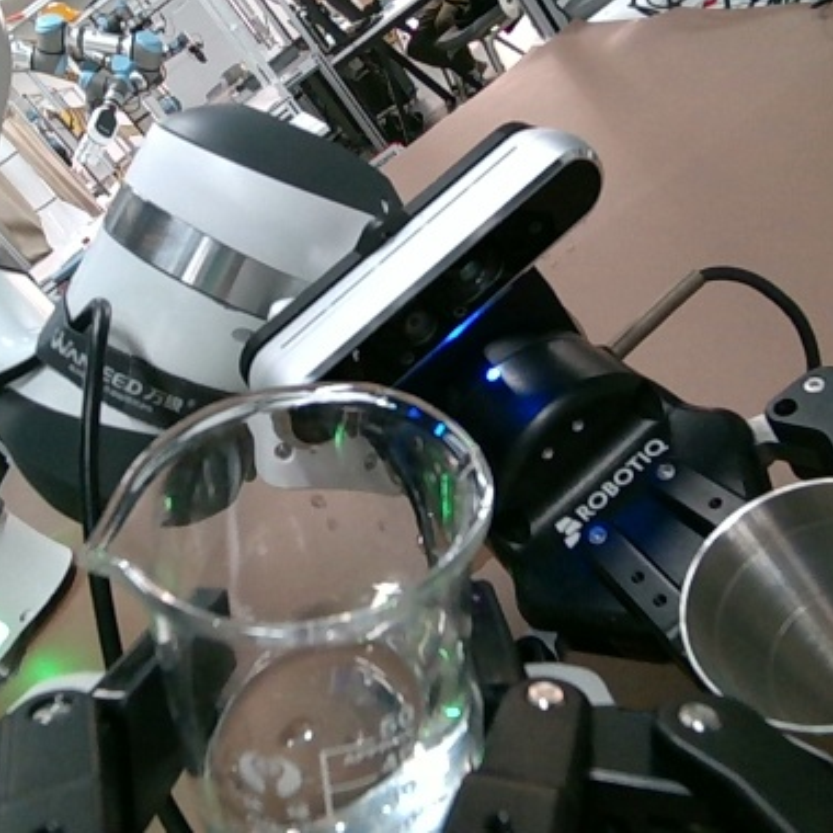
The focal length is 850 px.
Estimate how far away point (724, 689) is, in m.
0.152
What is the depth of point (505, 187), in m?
0.214
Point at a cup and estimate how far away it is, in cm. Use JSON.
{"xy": [297, 531], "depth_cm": 15.3}
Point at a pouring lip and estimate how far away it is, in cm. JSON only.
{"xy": [356, 623], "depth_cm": 11.0}
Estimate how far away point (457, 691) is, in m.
0.123
